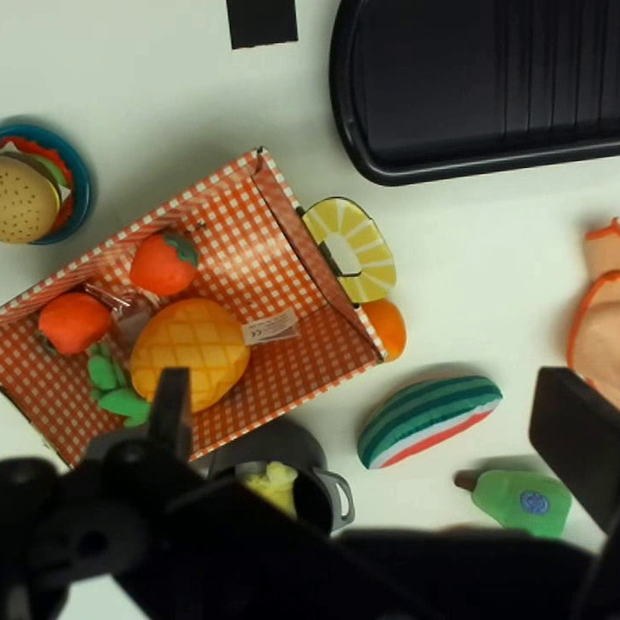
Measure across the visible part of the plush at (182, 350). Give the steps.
Physical size ≈ 8.2 cm
Endpoints: (150, 319), (225, 393)
Size in the image = sqrt((225 - 150)^2 + (393 - 319)^2) = 105 px
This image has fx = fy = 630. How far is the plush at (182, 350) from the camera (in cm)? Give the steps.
Distance from the camera = focal length * physical size / size in the image = 630 * 8.2 / 105 = 49.2 cm
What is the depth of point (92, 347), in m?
0.498
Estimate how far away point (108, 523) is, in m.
0.114
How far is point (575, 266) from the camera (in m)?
0.532
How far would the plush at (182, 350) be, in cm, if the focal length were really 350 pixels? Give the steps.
Distance from the camera = focal length * physical size / size in the image = 350 * 8.2 / 105 = 27.3 cm
